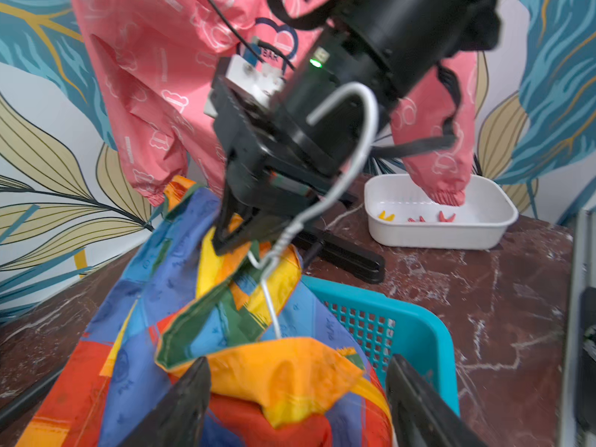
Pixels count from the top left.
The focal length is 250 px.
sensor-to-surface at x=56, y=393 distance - 175 mm
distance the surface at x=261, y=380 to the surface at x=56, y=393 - 156 mm
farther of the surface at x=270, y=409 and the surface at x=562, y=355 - The surface at x=562, y=355
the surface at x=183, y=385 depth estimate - 77 mm
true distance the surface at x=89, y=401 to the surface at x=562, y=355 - 497 mm
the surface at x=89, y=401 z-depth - 183 mm
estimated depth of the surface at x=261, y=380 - 141 mm
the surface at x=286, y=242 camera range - 161 mm
